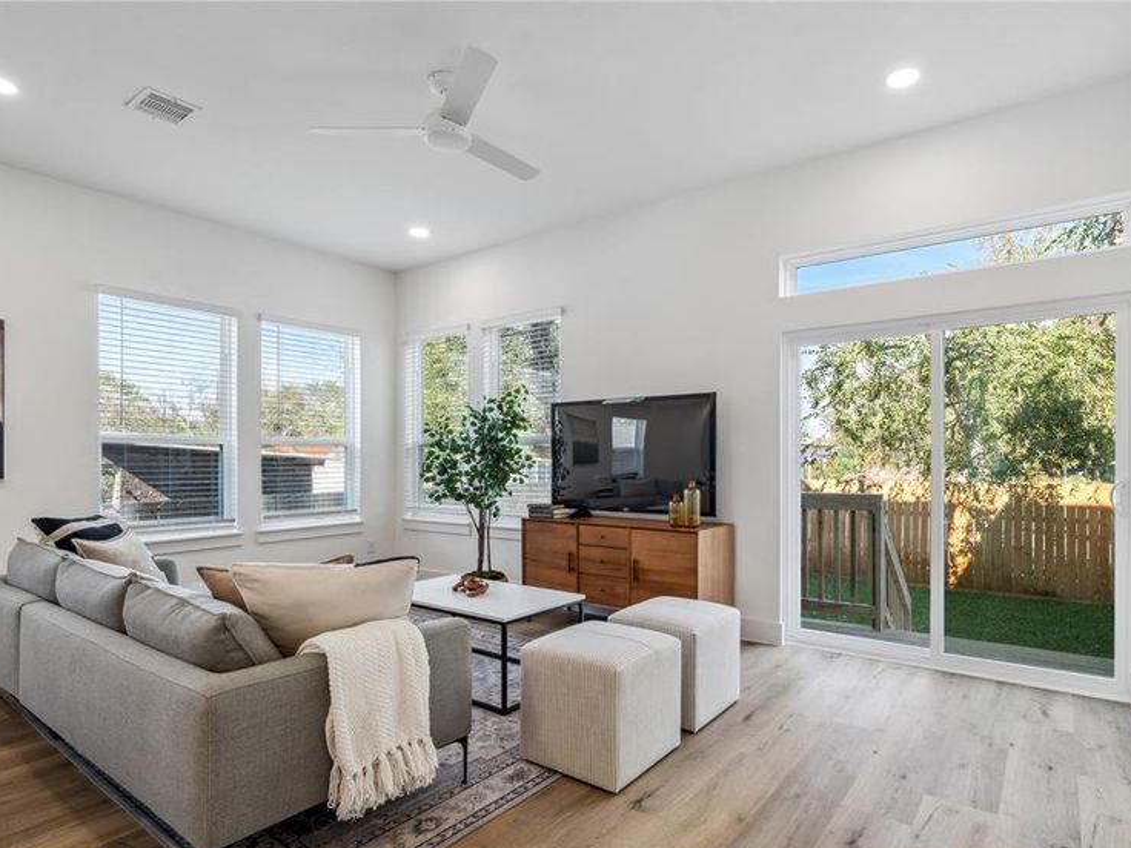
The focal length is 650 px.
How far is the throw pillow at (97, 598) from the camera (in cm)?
222.9
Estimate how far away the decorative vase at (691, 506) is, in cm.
417.2
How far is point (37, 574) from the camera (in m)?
2.682
